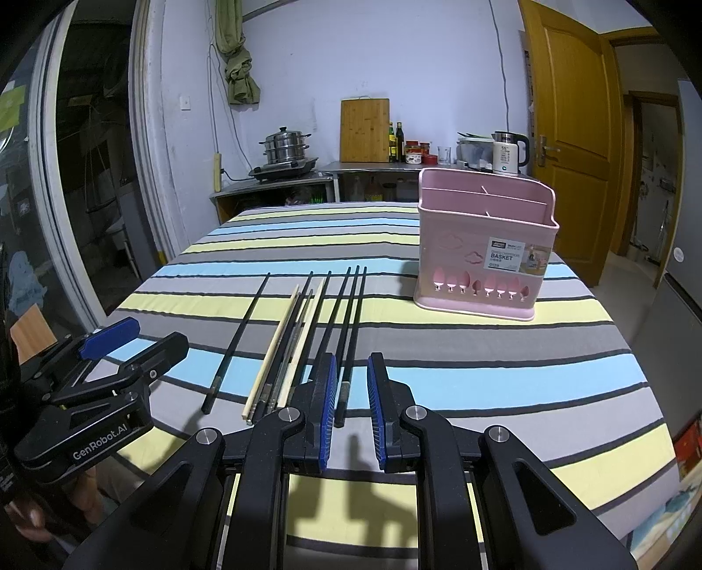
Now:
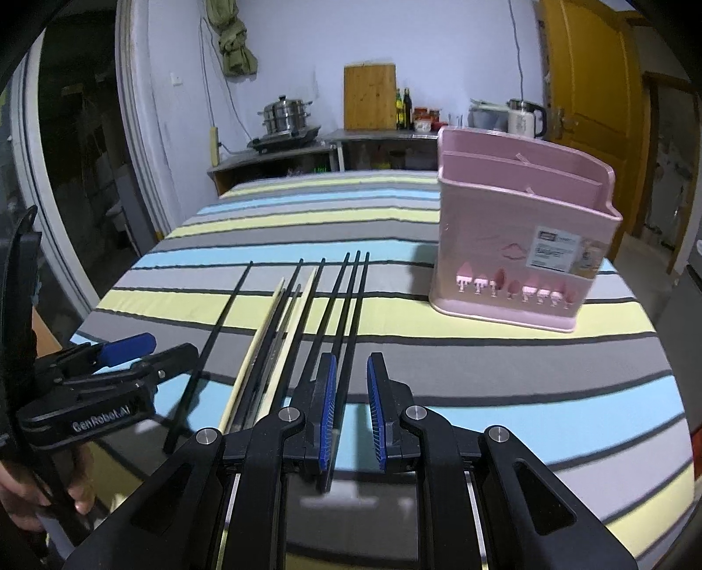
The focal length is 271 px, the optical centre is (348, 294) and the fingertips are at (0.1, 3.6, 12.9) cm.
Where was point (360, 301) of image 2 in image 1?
[360, 300]
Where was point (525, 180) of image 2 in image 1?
[484, 205]
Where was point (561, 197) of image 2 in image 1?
[511, 216]
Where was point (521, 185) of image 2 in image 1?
[481, 209]
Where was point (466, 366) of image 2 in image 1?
[443, 342]
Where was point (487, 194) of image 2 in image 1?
[454, 217]
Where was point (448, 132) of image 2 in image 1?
[427, 171]
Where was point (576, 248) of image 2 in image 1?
[522, 252]
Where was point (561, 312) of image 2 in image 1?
[518, 304]
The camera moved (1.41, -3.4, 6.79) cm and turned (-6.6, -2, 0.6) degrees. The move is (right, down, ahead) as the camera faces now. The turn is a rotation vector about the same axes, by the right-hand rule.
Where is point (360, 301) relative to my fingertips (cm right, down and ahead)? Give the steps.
In image 1: (360, 300)
Lens distortion: small
With the camera's turn undone = (360, 300) rotated by (6.6, 2, -0.6) degrees = (369, 269)
Disparity in y = 269 - 301 = -32 px
Pixels from centre = 269 - 294 = -25 px
Depth = (focal length * move down - pixels from centre * move ahead) / disparity = (271 * (-3.4) - (-25) * 6.79) / (-32) = (-921.4 - (-169.75)) / (-32) = -751.65 / (-32) = 23.5 cm
Right of the camera = (x - centre x) * depth / focal length = (360 - 348) * 23.5 / 271 = 1.0 cm
Down from the camera = (y - centre y) * depth / focal length = (301 - 294) * 23.5 / 271 = 0.6 cm
From the fingertips = (right, down, depth) - fingertips = (1.0, 0.6, 23.5) - (0.1, 3.6, 12.9) = (0.9, -3.0, 10.6) cm
Between the fingers? no
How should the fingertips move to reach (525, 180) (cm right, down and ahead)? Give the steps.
In image 1: (484, 205)
Lens distortion: too large to triangulate
Depth ~ 16.2 cm
Right of the camera ~ 13.6 cm
Down from the camera ~ -8.8 cm
From the fingertips = (right, down, depth) - fingertips = (13.6, -8.8, 16.2) - (0.1, 3.6, 12.9) = (13.5, -12.4, 3.3) cm
Between the fingers? no
